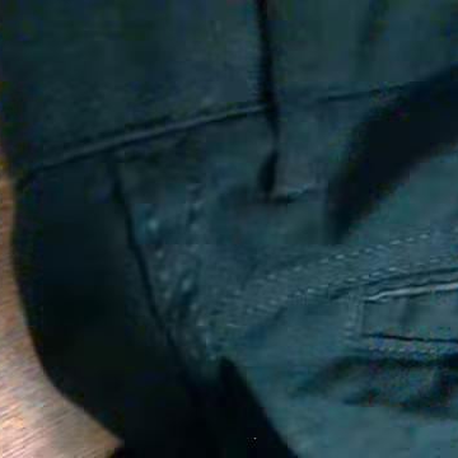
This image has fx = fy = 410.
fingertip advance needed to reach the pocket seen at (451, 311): 6.5 cm
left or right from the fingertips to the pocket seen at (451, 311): right
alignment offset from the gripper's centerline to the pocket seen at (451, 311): 10.0 cm right and 2.8 cm down
